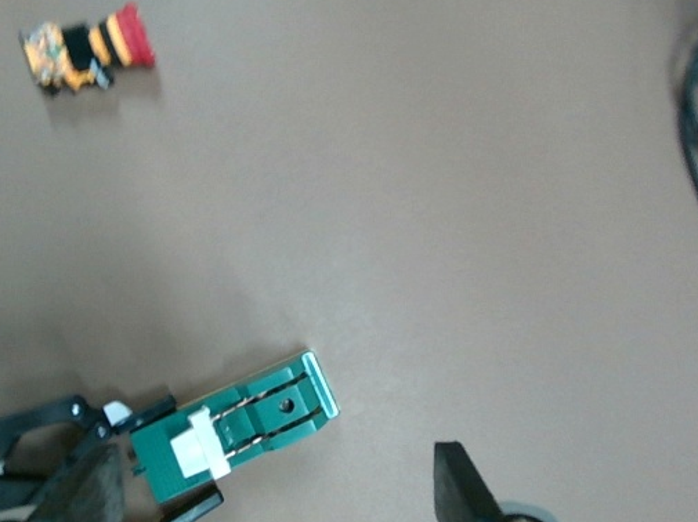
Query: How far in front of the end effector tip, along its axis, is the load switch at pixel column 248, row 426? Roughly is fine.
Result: That'd be 15 cm.
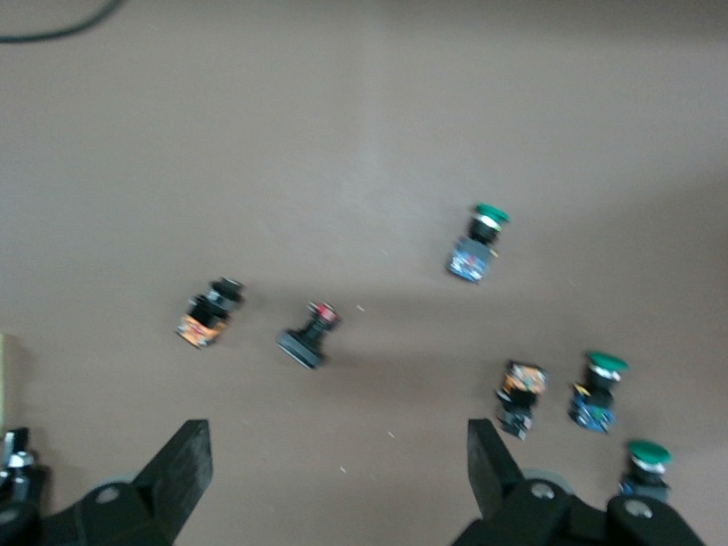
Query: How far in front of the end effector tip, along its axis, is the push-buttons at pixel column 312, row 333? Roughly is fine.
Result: That'd be 30 cm.
